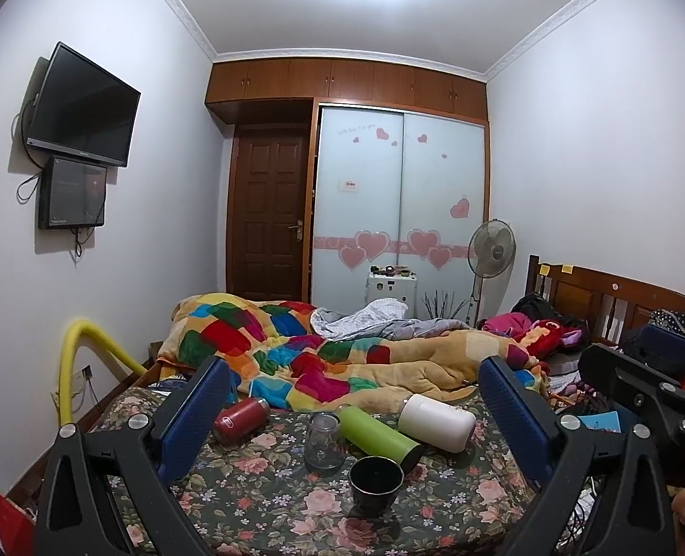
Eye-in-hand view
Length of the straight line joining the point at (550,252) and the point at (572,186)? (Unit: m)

~0.44 metres.

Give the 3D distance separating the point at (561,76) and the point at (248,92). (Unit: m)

~2.38 metres.

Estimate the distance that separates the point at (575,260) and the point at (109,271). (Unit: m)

~2.50 metres.

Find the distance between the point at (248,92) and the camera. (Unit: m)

~2.09 metres.

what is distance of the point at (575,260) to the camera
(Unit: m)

~1.25 metres.

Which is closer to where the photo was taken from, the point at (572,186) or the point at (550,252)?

The point at (572,186).

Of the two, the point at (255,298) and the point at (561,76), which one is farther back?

The point at (255,298).

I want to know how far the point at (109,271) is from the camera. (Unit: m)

~1.22 metres.

